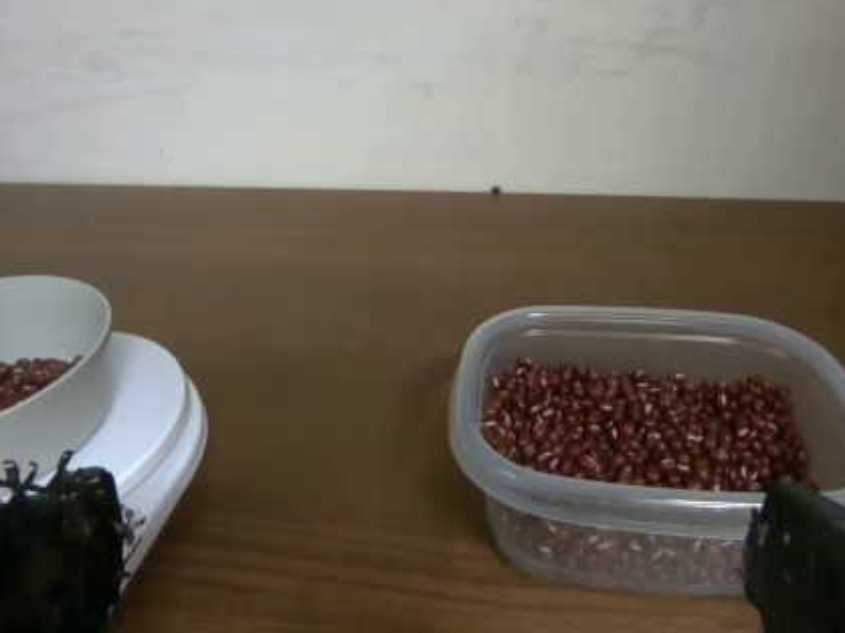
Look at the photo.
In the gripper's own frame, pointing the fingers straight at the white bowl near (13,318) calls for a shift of 0.22 meters left and 0.09 meters down.
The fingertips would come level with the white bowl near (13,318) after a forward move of 0.21 meters.
